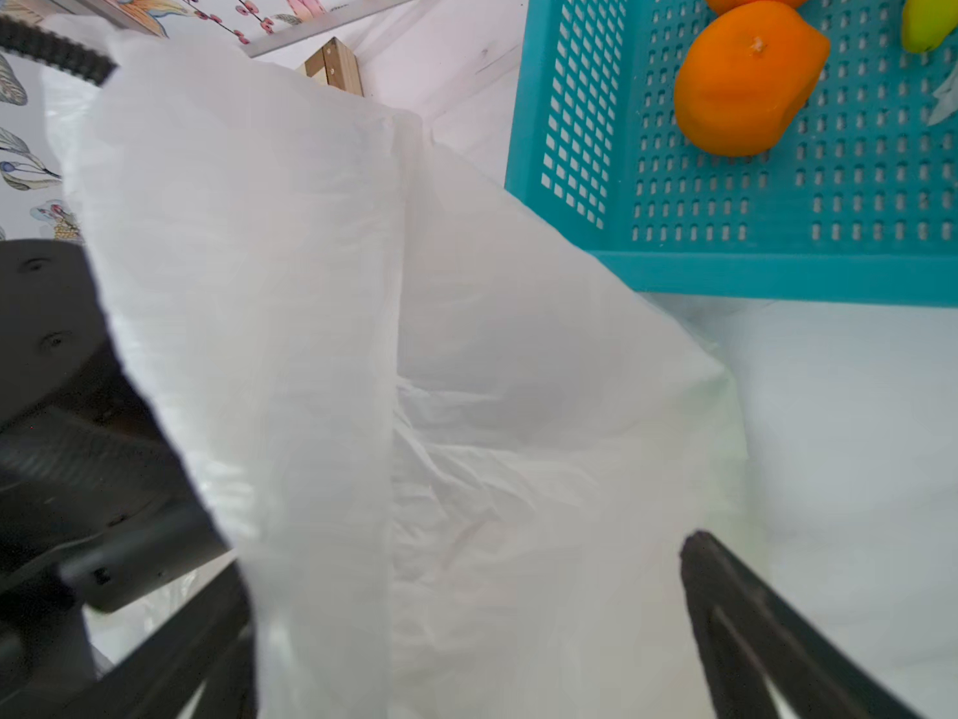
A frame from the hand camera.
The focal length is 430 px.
Q: Could the gripper sweep through the whole right half of the photo and hit the part of the teal basket near column 882, row 210?
A: Yes
Q: With columns numbered from the left edge, is the column shift that would bring the teal basket near column 882, row 210 to the centre negative or positive?
A: Negative
